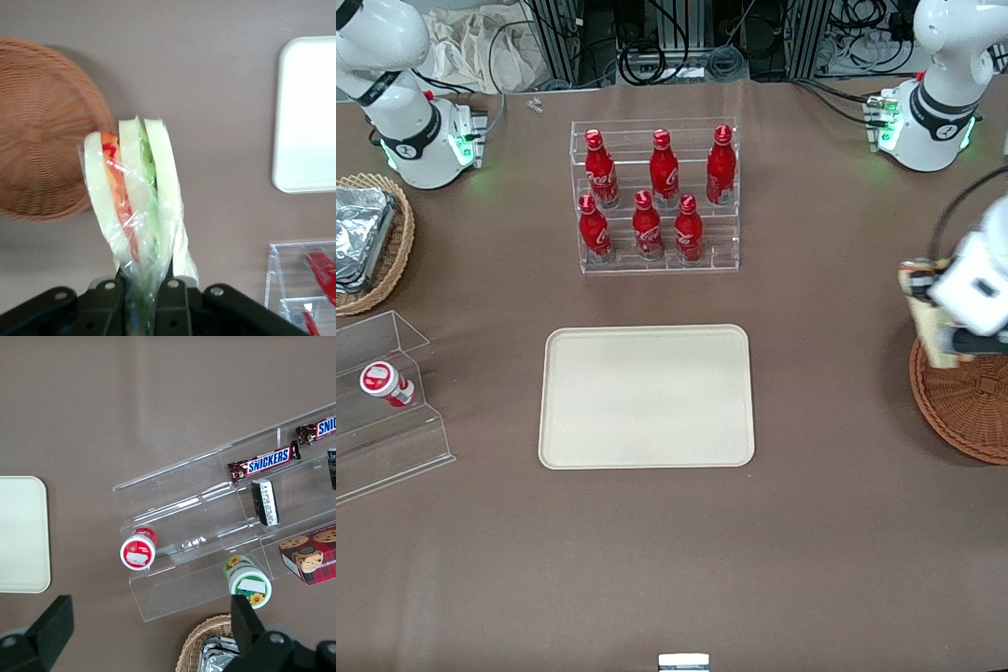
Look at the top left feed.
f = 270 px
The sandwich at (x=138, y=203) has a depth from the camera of 13.6 centimeters.
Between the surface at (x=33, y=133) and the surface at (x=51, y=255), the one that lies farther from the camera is the surface at (x=51, y=255).
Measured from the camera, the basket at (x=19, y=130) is 47.8 centimeters away.
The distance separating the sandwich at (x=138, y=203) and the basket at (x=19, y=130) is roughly 42.5 centimeters.
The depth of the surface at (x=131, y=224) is 13.3 centimeters.
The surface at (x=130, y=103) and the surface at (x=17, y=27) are 20.6 centimeters apart.
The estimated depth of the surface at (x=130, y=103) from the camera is 47.2 centimeters.
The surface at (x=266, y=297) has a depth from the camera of 59.5 centimeters.
